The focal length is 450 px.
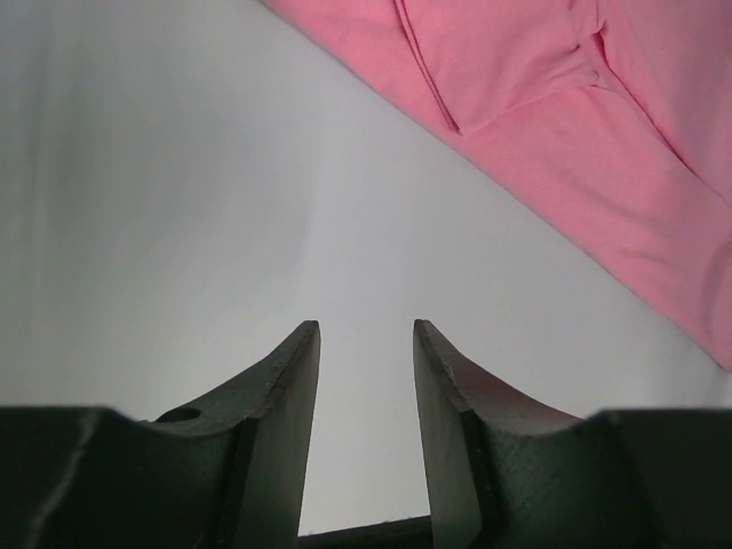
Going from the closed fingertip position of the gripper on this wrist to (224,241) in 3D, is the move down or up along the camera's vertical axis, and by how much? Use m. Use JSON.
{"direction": "up", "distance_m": 0.033}

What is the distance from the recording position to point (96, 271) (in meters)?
0.21

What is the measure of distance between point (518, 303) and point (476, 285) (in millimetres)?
44

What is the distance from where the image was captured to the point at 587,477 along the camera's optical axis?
1.54 inches

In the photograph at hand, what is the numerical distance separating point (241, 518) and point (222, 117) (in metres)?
0.20

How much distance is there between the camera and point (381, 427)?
1.010 ft

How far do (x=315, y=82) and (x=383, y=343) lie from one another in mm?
158

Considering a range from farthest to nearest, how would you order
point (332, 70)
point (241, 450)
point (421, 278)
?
point (421, 278) → point (332, 70) → point (241, 450)

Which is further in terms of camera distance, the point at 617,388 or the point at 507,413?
the point at 617,388

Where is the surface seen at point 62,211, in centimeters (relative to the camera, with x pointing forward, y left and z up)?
(20.2, 14.1, 2.7)

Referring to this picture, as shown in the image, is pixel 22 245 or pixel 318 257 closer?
pixel 22 245

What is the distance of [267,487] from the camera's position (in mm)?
74

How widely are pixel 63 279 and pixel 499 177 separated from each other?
248 mm

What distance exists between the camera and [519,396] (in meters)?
0.09

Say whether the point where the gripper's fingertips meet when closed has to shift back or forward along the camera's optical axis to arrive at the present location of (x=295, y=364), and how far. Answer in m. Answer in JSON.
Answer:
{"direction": "back", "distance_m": 0.045}

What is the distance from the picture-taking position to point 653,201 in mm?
355

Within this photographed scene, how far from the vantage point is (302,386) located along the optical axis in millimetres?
110

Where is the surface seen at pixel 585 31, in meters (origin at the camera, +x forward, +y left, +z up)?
(0.278, -0.129, 0.148)

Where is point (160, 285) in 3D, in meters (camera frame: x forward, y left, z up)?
(0.225, 0.108, -0.007)

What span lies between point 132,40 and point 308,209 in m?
0.11

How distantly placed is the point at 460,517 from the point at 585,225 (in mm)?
296

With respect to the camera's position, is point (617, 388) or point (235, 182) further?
point (617, 388)

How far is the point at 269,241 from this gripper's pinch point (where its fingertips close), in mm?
113

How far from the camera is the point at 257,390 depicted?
0.09 m

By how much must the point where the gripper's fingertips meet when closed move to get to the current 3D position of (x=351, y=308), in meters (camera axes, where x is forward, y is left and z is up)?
(0.124, 0.012, -0.004)

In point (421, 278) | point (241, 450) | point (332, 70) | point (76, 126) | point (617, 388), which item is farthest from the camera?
point (617, 388)

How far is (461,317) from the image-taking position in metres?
0.31
